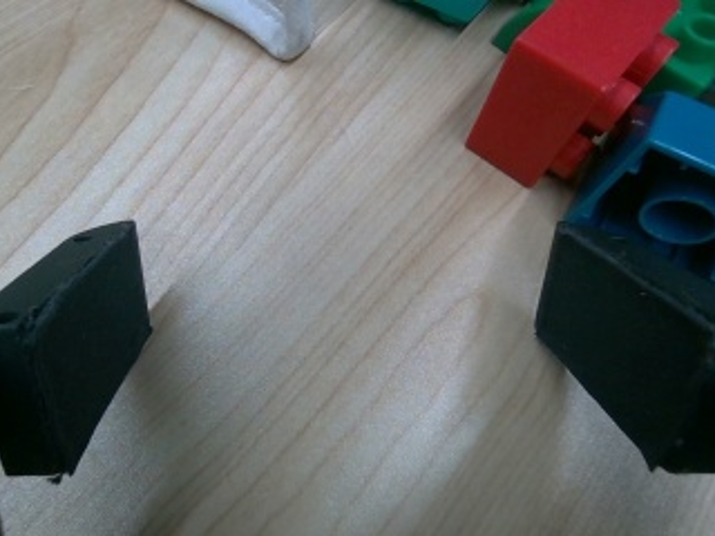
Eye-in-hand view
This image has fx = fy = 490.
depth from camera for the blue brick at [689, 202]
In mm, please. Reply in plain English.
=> In camera coordinates, the blue brick at [689, 202] has a depth of 92 mm.
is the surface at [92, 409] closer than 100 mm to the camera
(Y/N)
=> Y.
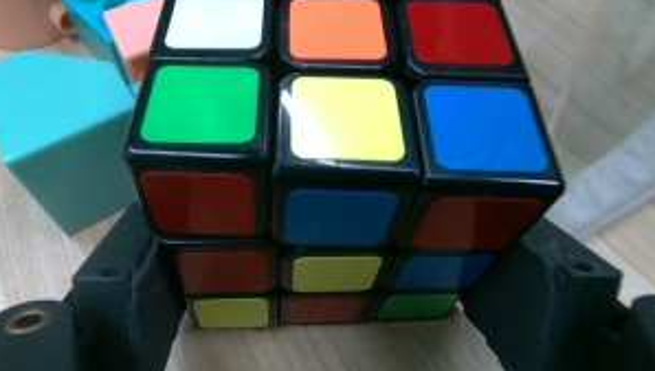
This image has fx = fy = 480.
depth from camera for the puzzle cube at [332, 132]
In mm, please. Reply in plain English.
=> In camera coordinates, the puzzle cube at [332, 132] has a depth of 61 mm.
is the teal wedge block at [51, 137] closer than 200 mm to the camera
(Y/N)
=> Y.
